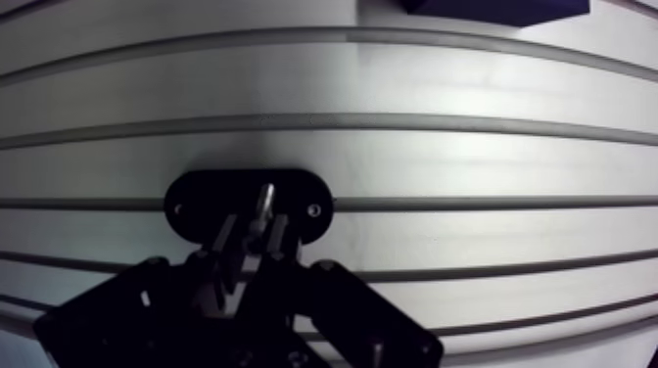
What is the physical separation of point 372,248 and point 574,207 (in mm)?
152

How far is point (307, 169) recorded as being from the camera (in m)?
0.22

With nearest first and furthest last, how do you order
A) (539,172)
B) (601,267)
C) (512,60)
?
(512,60)
(539,172)
(601,267)

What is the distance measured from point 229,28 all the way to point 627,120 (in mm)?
278

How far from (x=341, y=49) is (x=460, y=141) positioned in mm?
89

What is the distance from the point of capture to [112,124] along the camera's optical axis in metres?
0.21

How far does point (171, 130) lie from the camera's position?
219 millimetres

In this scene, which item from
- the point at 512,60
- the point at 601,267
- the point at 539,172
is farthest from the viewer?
the point at 601,267

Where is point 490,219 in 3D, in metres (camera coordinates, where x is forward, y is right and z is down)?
(0.228, 0.108, 0.017)

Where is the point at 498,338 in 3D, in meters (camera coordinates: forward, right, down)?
(0.258, 0.137, 0.114)

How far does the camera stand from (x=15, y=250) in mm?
242

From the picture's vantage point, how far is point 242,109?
0.21 m

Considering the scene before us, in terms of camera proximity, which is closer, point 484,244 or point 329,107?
point 329,107

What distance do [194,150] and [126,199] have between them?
66mm

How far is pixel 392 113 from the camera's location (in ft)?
0.69

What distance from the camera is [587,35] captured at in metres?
0.19

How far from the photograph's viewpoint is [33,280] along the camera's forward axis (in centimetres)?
25.1

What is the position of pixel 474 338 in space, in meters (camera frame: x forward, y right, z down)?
(0.257, 0.115, 0.111)

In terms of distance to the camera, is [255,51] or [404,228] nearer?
[255,51]

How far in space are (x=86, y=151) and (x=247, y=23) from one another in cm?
13.9

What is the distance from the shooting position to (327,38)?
202 millimetres

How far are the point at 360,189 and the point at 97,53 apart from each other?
0.641 ft
